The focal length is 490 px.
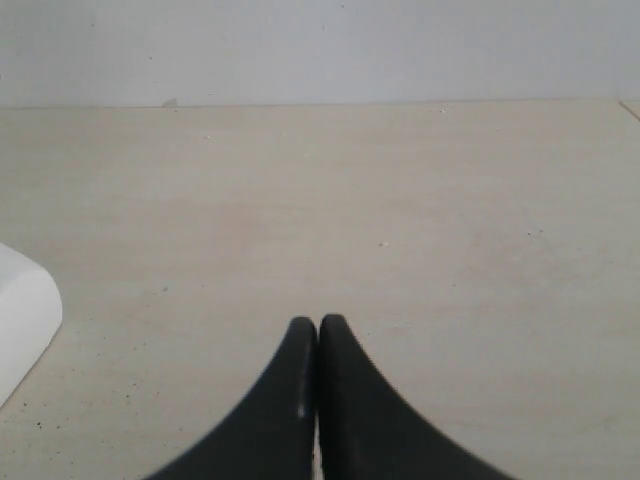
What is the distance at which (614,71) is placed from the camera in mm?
633

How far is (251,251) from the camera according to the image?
0.42 m

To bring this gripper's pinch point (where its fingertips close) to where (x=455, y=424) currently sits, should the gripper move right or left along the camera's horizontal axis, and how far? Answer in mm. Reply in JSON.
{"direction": "right", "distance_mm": 79}

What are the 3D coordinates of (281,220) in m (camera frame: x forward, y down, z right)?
(0.459, 0.001, -0.034)

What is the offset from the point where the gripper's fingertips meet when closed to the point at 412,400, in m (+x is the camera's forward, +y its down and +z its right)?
(0.177, 0.077, 0.057)

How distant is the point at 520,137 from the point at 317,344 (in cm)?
54.5

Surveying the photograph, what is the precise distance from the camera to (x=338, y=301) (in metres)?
0.37

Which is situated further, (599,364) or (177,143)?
(177,143)

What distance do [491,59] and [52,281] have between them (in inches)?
21.86

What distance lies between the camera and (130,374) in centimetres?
32.2

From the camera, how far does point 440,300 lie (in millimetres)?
365

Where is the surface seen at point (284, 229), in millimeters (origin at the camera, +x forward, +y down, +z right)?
(447, 9, -31)

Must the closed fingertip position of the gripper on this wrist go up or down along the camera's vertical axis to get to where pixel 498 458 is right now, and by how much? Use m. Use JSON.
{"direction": "down", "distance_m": 0.096}

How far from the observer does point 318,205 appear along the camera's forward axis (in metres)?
0.48

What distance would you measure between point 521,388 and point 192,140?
1.501ft

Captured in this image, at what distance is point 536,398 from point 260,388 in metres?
0.27

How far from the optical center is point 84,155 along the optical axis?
58.4 cm

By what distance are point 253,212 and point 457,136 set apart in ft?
0.89

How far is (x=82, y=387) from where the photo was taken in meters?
0.32

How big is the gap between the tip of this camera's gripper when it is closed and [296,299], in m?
0.25

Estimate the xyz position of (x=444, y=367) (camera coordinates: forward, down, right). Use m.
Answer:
(0.316, 0.094, 0.081)

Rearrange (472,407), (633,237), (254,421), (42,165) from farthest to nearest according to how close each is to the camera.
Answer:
(42,165) > (633,237) > (472,407) > (254,421)

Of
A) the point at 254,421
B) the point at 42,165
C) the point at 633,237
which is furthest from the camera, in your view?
the point at 42,165

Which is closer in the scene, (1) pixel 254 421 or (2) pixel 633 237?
(1) pixel 254 421

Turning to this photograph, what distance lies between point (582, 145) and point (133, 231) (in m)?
0.48

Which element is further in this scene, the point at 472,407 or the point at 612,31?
the point at 612,31

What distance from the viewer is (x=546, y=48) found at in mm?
621
